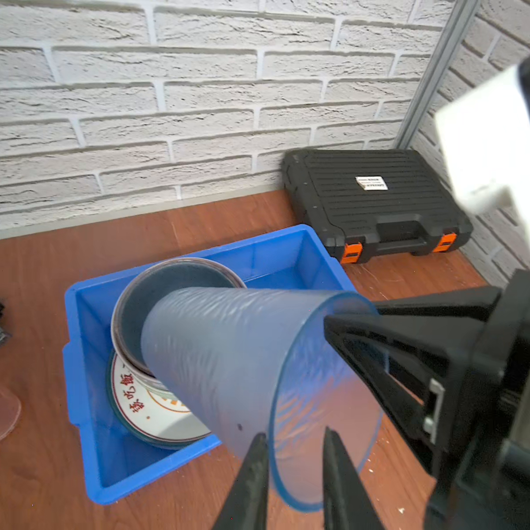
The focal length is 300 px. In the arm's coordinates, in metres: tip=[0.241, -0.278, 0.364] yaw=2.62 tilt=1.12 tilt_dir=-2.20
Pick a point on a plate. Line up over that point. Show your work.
Plate: pixel (156, 418)
Going straight down, the gripper lands at: (237, 499)
Gap right in the image ≈ -0.110 m
Gap up in the image ≈ 0.077 m
Image right, in the arm's axes = (cos(yaw), sin(yaw)) = (cos(2.62), sin(2.62)) = (-0.867, 0.498)
Image up, in the arm's axes = (-sin(yaw), cos(yaw)) = (-0.498, -0.867)
Move = gap right × image right + gap up × image up = -0.110 × (-0.867, 0.498) + 0.077 × (-0.498, -0.867) = (0.057, -0.122) m
New position = tip + move = (0.241, -0.278) + (0.057, -0.122) = (0.298, -0.400) m
Length of the move = √(0.057² + (-0.122)²) = 0.135 m
Already lined up (within 0.02 m)? 0.135 ≥ 0.02, so no
